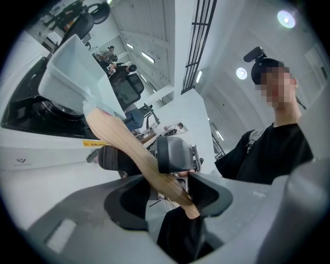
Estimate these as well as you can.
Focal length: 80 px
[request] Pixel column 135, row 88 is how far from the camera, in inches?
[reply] 43.8 inches.
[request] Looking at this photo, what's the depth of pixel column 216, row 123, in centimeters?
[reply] 636.1 centimeters.
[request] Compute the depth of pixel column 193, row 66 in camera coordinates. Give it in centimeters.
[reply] 244.2 centimeters.
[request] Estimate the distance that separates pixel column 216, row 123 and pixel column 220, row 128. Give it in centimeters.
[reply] 65.2 centimeters.
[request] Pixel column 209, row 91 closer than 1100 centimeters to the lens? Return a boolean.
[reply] True
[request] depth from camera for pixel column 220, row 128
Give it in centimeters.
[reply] 627.3 centimeters.
